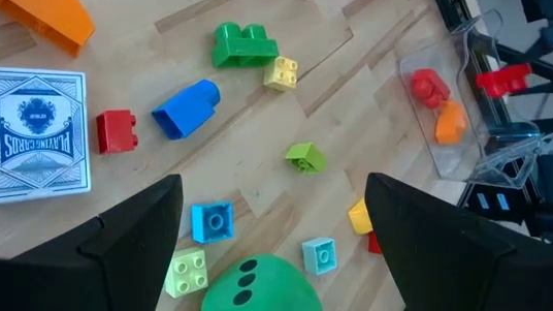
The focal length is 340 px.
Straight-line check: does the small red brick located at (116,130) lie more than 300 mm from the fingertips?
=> Nope
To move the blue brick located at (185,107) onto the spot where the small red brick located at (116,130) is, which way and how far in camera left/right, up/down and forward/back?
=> Left 47 mm, down 19 mm, back 32 mm
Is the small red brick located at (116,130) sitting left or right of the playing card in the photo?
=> Right
